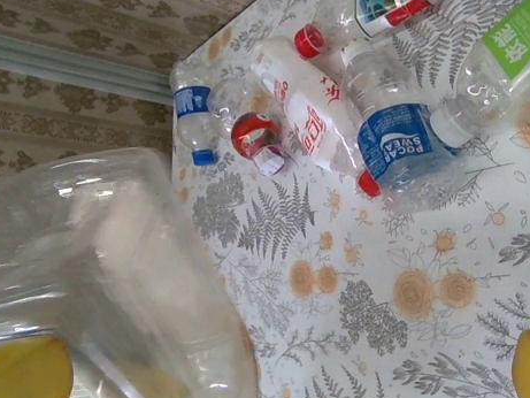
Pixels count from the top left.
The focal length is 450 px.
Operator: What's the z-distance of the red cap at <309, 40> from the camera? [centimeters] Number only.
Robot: 46.4
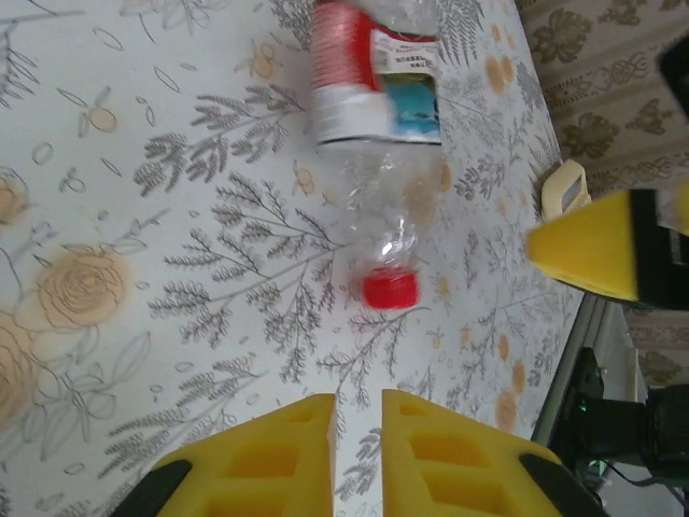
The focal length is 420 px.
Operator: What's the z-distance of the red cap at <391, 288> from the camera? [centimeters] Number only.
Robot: 22.9
